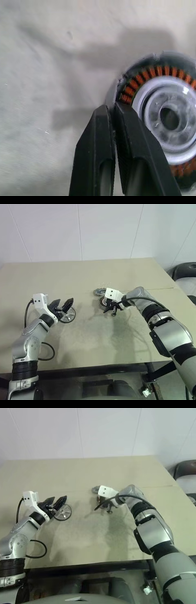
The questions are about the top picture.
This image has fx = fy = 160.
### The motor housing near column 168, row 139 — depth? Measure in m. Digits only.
0.104

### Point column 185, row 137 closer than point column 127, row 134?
No

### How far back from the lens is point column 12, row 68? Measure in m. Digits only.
0.117

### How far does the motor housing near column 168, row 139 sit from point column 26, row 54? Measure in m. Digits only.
0.119

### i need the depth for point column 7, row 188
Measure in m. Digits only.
0.100

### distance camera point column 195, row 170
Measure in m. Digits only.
0.105

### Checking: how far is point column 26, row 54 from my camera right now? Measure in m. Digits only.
0.122

